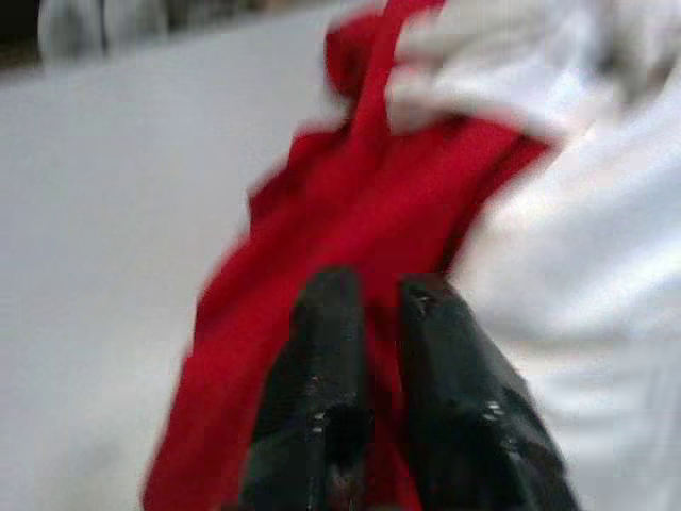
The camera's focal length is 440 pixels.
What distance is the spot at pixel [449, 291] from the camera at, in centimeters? I'd estimate 8.2 centimeters.
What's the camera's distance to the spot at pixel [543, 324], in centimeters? Roughly 9.7 centimeters from the viewpoint.
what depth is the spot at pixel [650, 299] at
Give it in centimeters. The camera is 10.0 centimeters from the spot at pixel [650, 299].
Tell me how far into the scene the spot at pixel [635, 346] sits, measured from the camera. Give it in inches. 4.0 inches.
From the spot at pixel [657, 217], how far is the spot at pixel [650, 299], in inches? Estimated: 0.8 inches.
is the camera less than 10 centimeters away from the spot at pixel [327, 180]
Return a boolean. false
